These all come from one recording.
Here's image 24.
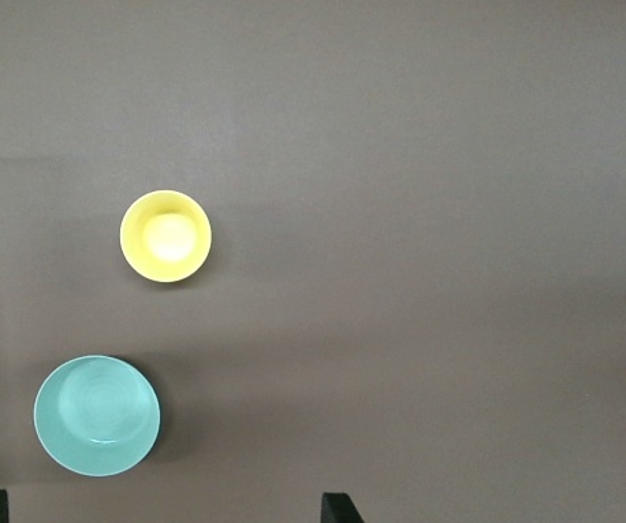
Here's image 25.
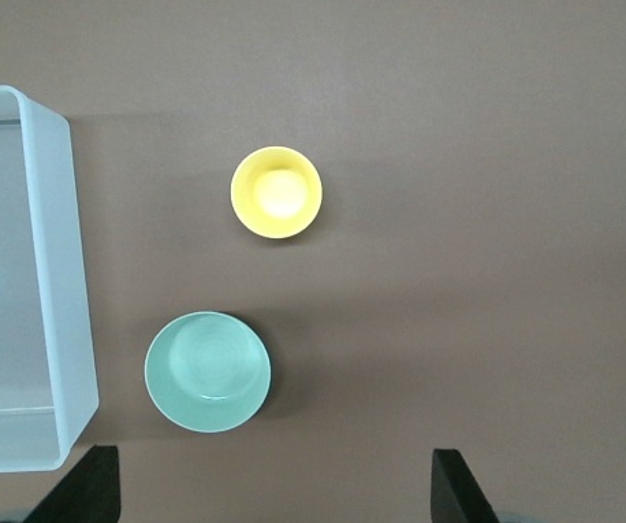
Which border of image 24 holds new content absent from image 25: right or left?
right
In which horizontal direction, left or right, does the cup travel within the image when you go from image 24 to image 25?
right
